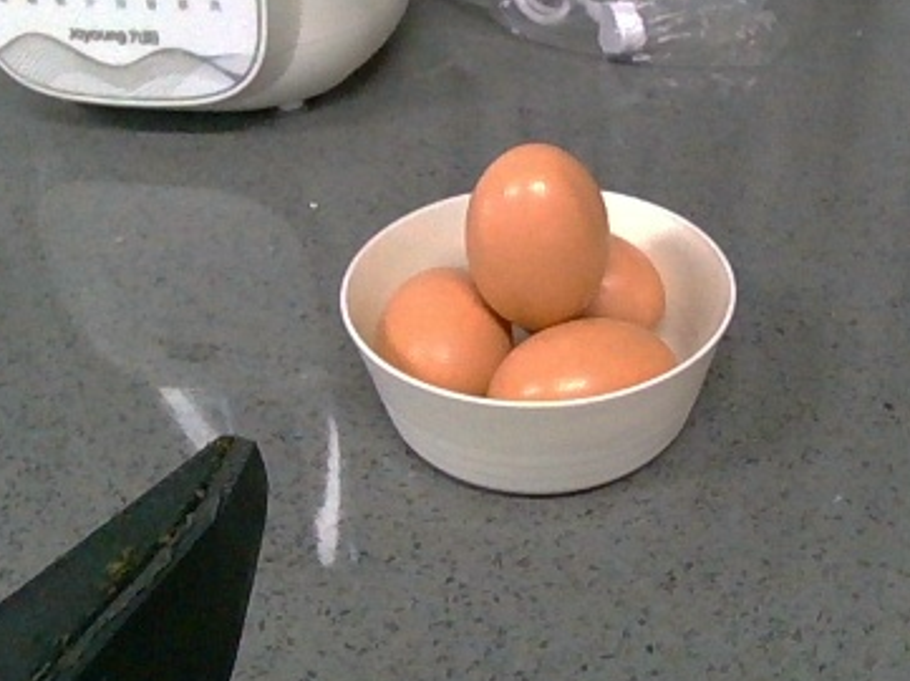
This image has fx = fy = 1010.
Question: Does the brown egg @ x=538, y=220 come in narrower than 9.7 cm? Write 1 for yes and 0 for no.
Answer: 1

Question: To land on the brown egg, should the bowl @ x=523, y=447 move up or down on screen?
Answer: up

